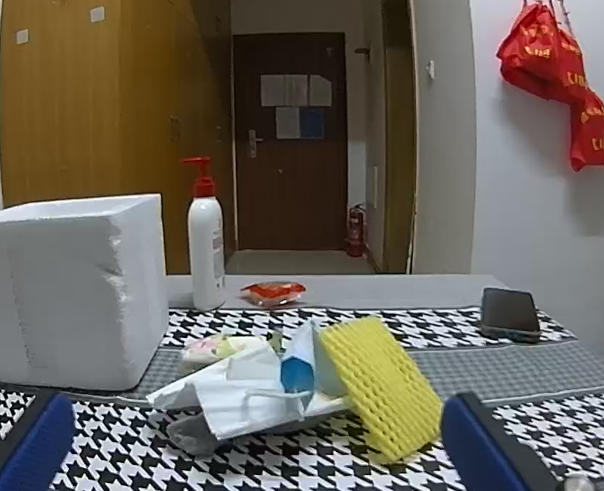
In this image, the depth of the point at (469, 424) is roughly 9 cm.
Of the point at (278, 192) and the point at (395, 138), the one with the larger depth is the point at (278, 192).
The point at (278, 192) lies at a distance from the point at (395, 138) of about 150 cm.
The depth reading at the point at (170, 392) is 30 cm.
